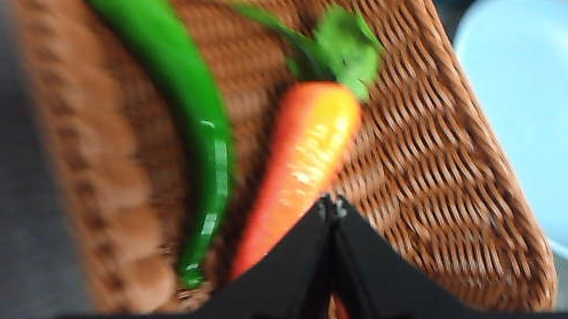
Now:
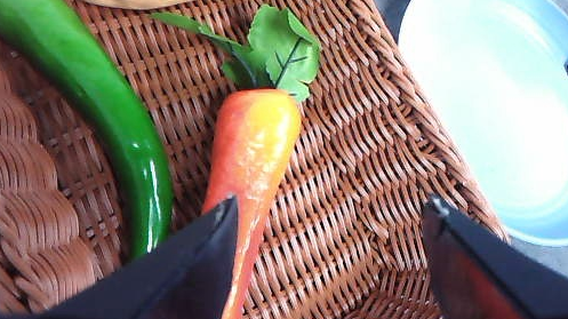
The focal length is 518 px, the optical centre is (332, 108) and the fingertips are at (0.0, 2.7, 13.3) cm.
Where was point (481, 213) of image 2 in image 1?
[526, 222]
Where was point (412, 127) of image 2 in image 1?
[463, 133]
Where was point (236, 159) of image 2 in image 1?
[296, 145]
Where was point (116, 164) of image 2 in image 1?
[188, 139]
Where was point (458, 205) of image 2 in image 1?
[503, 213]
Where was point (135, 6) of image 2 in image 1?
out of view
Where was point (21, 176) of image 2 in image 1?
[109, 140]
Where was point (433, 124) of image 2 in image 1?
[485, 131]
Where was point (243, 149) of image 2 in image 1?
[304, 137]
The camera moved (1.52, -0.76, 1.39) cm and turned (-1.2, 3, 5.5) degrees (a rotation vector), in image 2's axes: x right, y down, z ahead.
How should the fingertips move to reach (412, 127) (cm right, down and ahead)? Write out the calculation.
Match in image 1: (463, 133)
Lens distortion: small
Without the rotation = (463, 133) rotated by (1.2, -3, -5.5) degrees = (436, 111)
Disparity in x = 436 − 412 = 24 px
Pixels from centre = 436 − 332 = 104 px
Depth = (focal length × move right − pixels from centre × move ahead) ÷ disparity = (518 × 1.52 − 104 × 1.39) ÷ 24 = (787.36 − 144.56) ÷ 24 = 642.8 ÷ 24 = 26.8 cm
Right of the camera = (x − centre x) × depth ÷ focal length = (412 − 332) × 26.8 ÷ 518 = 4.1 cm
Down from the camera = (y − centre y) × depth ÷ focal length = (127 − 108) × 26.8 ÷ 518 = 1.0 cm
From the fingertips = (right, down, depth) − fingertips = (4.1, 1.0, 26.8) − (0.0, 2.7, 13.3) = (4.1, -1.7, 13.5) cm
Would closing now pinch that exact spot? no
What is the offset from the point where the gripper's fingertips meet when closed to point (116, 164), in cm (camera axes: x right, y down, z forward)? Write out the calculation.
Match in image 1: (188, 139)
Lens distortion: small
Without the rotation = (188, 139) rotated by (1.2, -3, -5.5) degrees = (162, 144)
Disparity in x = 162 − 116 = 46 px
Pixels from centre = 162 − 332 = -170 px
Depth = (focal length × move right − pixels from centre × move ahead) ÷ disparity = (518 × 1.52 − (-170) × 1.39) ÷ 46 = (787.36 − (-236.3)) ÷ 46 = 1023.66 ÷ 46 = 22.3 cm
Right of the camera = (x − centre x) × depth ÷ focal length = (116 − 332) × 22.3 ÷ 518 = -9.3 cm
Down from the camera = (y − centre y) × depth ÷ focal length = (164 − 108) × 22.3 ÷ 518 = 2.4 cm
From the fingertips = (right, down, depth) − fingertips = (-9.3, 2.4, 22.3) − (0.0, 2.7, 13.3) = (-9.3, -0.3, 9.0) cm
Would closing now pinch that exact spot? no
